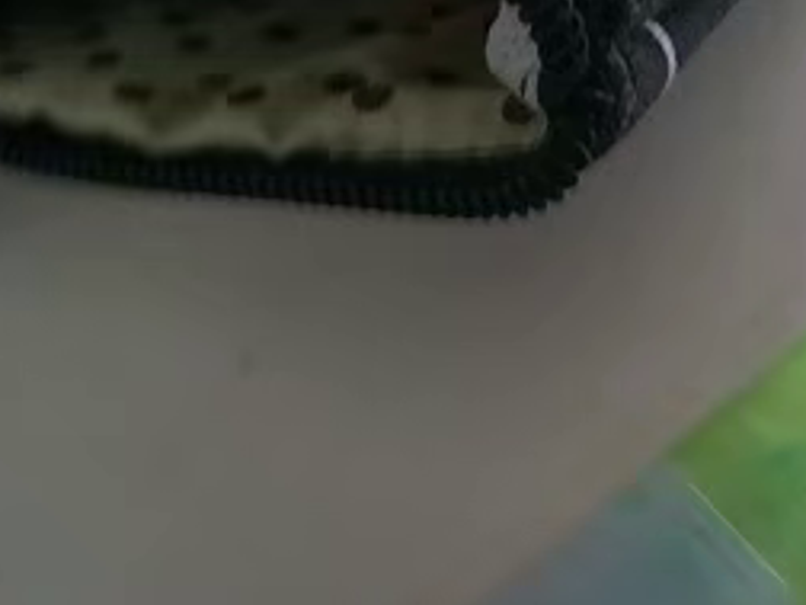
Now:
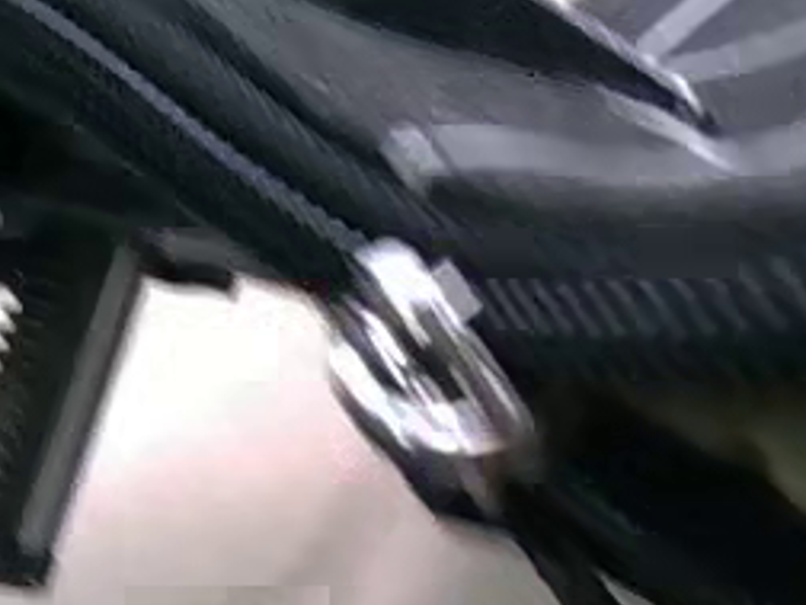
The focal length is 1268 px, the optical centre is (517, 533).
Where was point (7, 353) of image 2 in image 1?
out of view
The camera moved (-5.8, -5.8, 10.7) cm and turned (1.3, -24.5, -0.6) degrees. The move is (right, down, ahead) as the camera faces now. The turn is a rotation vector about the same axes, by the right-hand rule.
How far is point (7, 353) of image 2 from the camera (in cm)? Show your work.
Match in image 1: out of view, so can't triangulate
Estimated depth: about 13.9 cm
